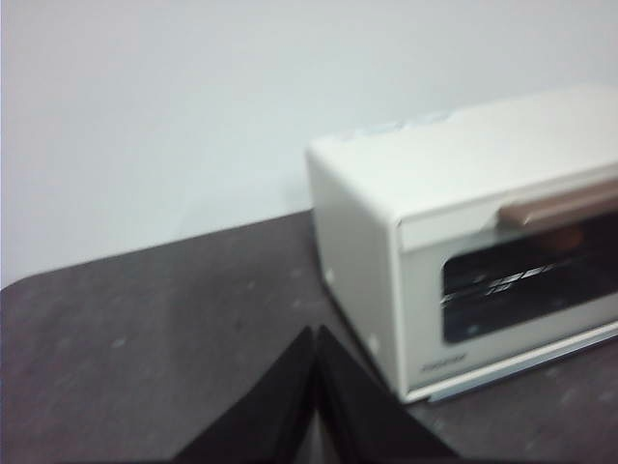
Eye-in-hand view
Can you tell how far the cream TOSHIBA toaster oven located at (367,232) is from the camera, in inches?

It's 12.7in away.

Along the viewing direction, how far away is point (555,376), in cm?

About 40.4cm from the camera.

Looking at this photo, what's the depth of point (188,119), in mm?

It's 664mm away.

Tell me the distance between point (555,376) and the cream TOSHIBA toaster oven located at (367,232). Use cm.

My estimate is 23.9cm.

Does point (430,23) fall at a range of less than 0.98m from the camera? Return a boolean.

True

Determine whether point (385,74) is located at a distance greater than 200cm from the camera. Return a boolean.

False

